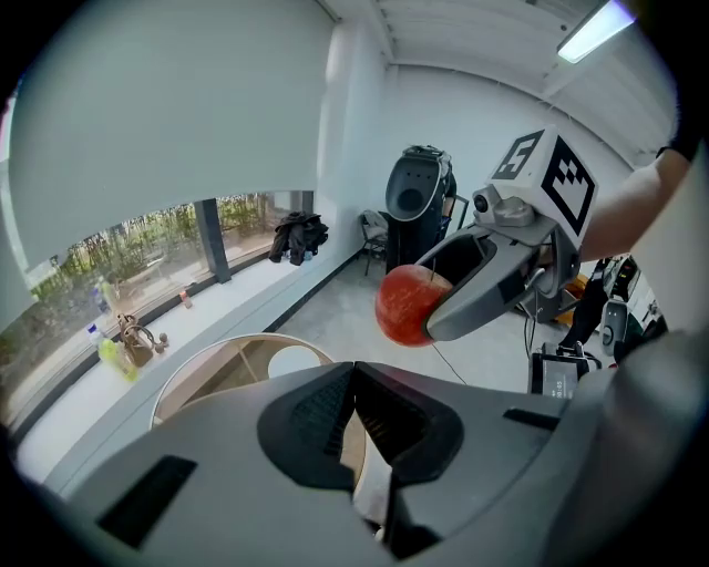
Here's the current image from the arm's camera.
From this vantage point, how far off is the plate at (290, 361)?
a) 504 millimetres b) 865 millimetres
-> a)
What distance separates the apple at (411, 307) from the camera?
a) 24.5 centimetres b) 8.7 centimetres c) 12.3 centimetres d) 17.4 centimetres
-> c)
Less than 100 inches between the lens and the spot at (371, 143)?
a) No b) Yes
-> b)
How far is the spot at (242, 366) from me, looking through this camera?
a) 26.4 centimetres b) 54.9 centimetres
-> b)
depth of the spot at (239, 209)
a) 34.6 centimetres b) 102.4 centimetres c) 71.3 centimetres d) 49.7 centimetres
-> b)
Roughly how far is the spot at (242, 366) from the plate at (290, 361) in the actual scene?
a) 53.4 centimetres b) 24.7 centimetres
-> b)
